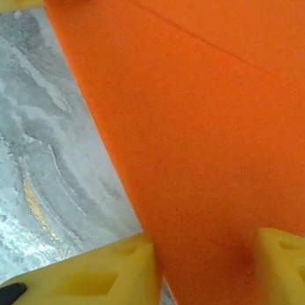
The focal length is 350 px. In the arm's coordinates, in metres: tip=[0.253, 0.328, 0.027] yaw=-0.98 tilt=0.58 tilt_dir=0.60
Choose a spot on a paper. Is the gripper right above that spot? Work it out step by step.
Paper: pixel (222, 81)
Where the gripper would land: (209, 243)
Error right in the picture ≈ 0.005 m
Error up in the picture ≈ 0.046 m
Picture right, in the arm's axes = (cos(yaw), sin(yaw)) = (cos(-0.98), sin(-0.98)) = (0.557, -0.830)
Picture up, in the arm's axes = (-sin(yaw), cos(yaw)) = (0.830, 0.557)
Move = error right · picture right + error up · picture up = 0.005 · (0.557, -0.830) + 0.046 · (0.830, 0.557) = (0.041, 0.021) m
Target = tip + move = (0.253, 0.328) + (0.041, 0.021) = (0.294, 0.349) m
Distance to move = √(0.041² + 0.021²) = 0.046 m
Lined up (within 0.02 m)? 0.046 ≥ 0.02, so no
